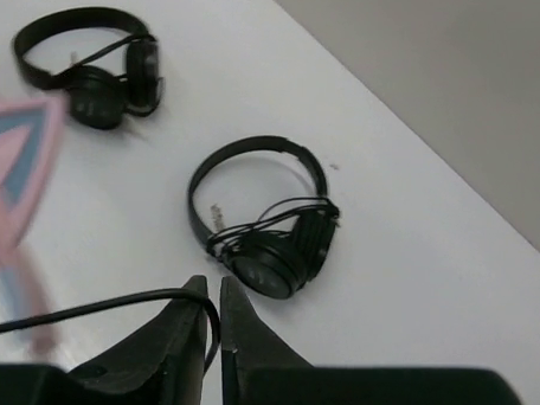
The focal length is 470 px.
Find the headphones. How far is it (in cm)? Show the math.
Pixel: (101, 96)
Endpoints: (27, 81), (157, 55)
Size in pixels = sqrt((157 - 27)**2 + (81 - 55)**2) = 133 px
Actual size ~ 13.5 cm
Depth = focal length * actual size / size in pixels = 470 * 13.5 / 133 = 47.7 cm
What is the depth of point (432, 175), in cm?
58.7
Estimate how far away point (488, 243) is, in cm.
55.8
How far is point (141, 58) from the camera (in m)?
0.473
